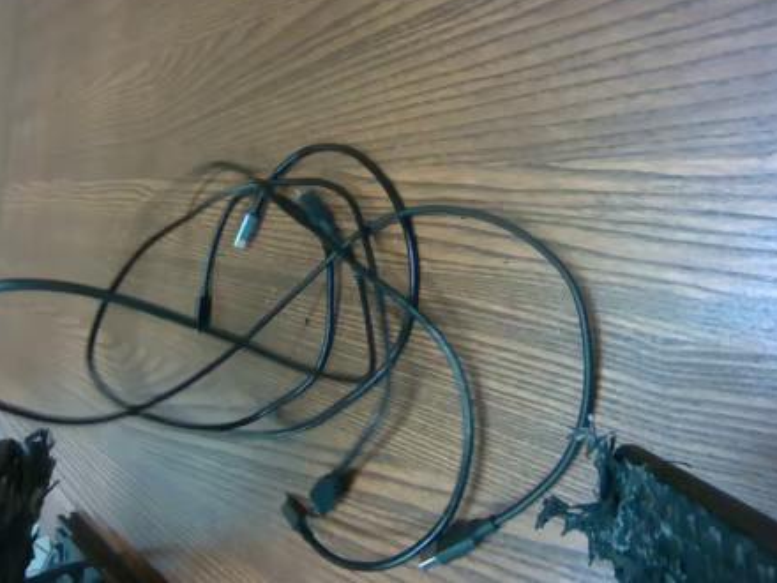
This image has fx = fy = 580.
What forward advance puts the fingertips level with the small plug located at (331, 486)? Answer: 7.3in
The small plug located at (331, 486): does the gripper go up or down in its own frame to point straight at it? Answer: down
